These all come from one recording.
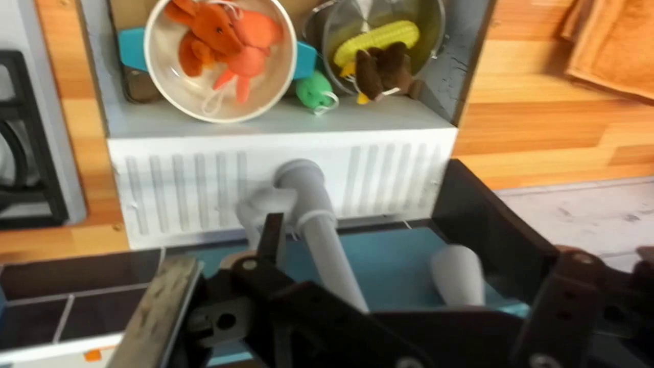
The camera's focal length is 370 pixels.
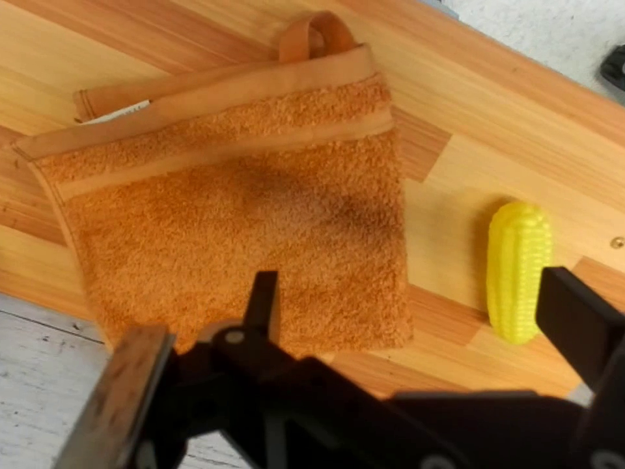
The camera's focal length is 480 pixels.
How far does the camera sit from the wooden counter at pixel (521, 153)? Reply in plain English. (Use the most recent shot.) 252 millimetres, roughly.
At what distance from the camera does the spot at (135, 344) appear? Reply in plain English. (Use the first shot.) I'd say 80 millimetres.
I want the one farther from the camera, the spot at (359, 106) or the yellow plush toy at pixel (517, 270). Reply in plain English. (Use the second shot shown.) Looks like the yellow plush toy at pixel (517, 270).
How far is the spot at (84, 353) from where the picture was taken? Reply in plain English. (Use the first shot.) Roughly 286 millimetres.
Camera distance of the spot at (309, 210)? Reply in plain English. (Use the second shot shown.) It's roughly 244 millimetres from the lens.
